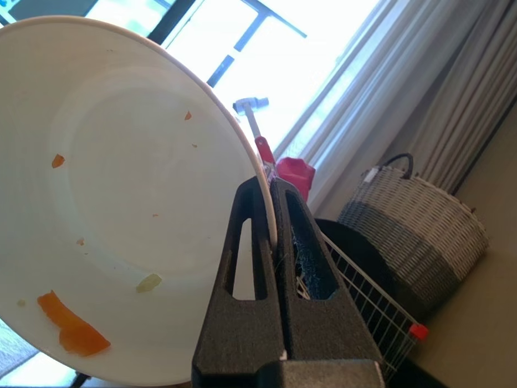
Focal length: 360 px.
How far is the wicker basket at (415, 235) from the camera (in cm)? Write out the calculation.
Actual span ≈ 37.0 cm
Endpoints: (361, 182), (461, 281)
Span in the image = √((461 - 361)² + (281 - 182)²) = 141 px
Distance from the camera = focal length · actual span / span in the image = 360 · 37.0 / 141 = 94.5 cm
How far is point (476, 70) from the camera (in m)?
1.263
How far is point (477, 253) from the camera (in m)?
0.950
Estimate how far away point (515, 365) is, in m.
0.738
